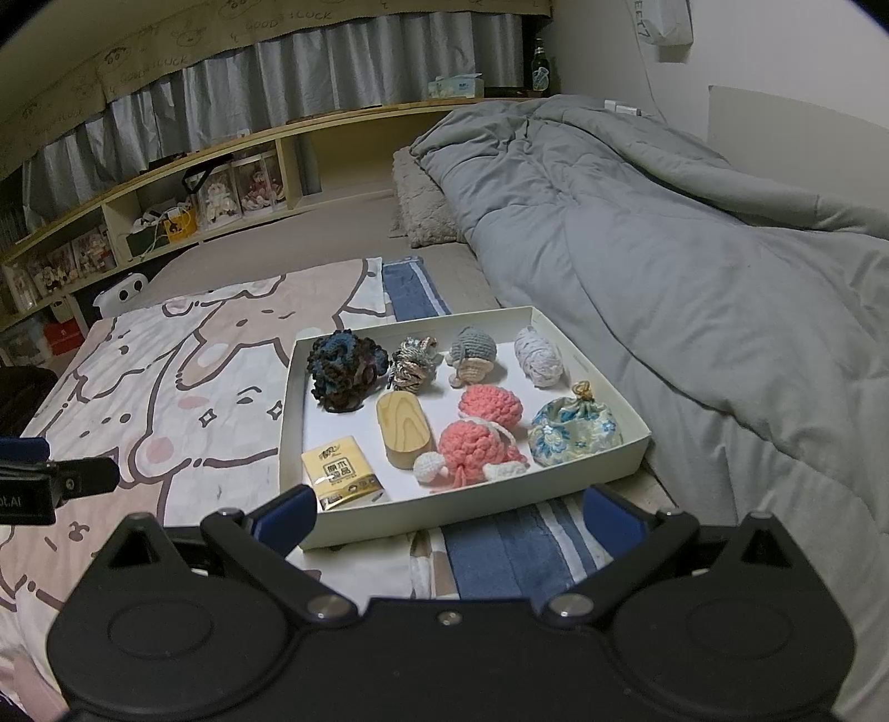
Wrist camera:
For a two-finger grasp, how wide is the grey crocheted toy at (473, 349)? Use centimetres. 5.1 centimetres
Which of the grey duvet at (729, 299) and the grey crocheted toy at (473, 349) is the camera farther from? the grey crocheted toy
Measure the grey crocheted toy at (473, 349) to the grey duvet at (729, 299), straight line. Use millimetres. 276 millimetres
